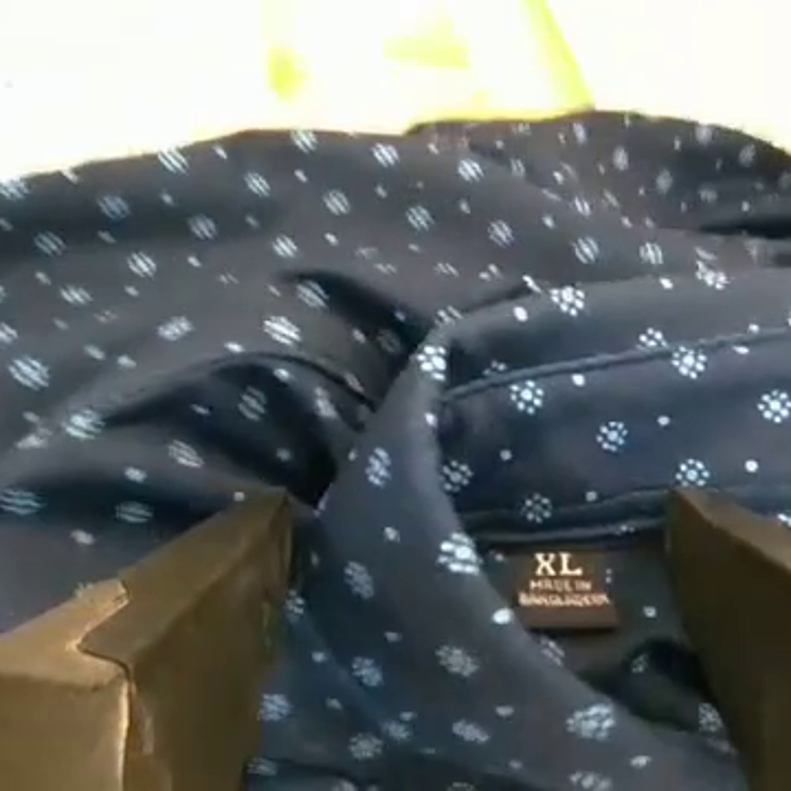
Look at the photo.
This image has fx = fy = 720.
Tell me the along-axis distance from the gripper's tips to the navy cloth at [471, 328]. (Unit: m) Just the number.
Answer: 0.006
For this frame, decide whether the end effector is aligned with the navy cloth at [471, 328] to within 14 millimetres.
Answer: Nope
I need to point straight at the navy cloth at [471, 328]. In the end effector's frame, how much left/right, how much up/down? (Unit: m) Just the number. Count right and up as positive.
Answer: [-0.002, 0.029]
